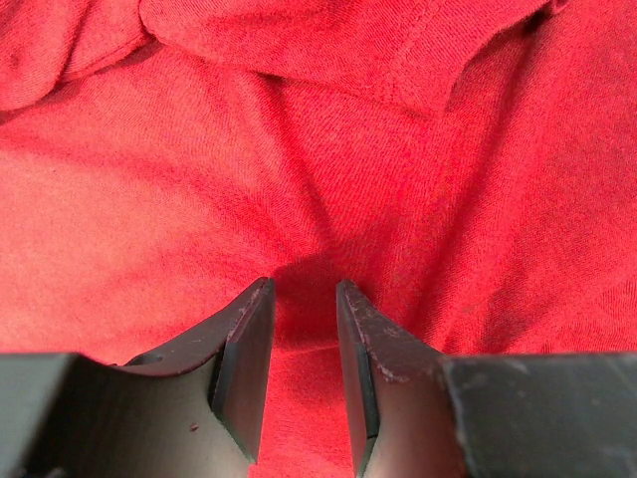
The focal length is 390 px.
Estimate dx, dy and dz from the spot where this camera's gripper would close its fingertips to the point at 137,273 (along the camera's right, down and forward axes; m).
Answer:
(-0.068, -0.005, 0.007)

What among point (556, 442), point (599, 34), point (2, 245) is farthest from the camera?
point (2, 245)

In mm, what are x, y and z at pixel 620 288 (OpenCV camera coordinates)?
(105, 15, 136)

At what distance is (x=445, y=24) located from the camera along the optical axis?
113 millimetres

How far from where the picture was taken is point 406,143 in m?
0.134

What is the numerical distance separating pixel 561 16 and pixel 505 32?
0.016 m

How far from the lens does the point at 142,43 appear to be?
5.17 inches

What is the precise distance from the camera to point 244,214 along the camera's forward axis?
14.5cm

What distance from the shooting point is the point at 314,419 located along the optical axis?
16.8 centimetres

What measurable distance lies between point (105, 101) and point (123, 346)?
99 millimetres

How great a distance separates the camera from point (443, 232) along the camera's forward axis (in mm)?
143

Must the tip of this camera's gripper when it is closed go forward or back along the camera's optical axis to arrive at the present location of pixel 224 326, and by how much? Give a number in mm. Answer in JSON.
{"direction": "back", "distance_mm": 49}

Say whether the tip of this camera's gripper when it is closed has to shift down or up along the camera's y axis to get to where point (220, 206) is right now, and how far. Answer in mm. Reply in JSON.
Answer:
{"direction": "up", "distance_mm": 30}

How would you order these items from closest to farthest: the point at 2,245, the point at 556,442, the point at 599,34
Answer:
the point at 556,442
the point at 599,34
the point at 2,245

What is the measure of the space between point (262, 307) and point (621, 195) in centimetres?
12.4

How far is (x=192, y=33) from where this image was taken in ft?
0.409

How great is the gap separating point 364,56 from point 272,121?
0.037 m

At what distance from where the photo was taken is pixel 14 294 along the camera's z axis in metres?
0.162

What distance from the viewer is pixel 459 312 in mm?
145

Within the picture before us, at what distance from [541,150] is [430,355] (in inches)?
3.64

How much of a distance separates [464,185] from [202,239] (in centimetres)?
9.9

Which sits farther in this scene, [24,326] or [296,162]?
[24,326]

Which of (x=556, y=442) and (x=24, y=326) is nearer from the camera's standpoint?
(x=556, y=442)

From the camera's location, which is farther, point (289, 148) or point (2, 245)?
point (2, 245)

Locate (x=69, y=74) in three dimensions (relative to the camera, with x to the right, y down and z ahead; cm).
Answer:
(-8.7, -5.9, 13.3)

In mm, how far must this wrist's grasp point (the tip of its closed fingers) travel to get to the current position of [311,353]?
30

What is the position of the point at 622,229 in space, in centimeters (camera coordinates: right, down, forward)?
(10.2, -0.5, 13.0)
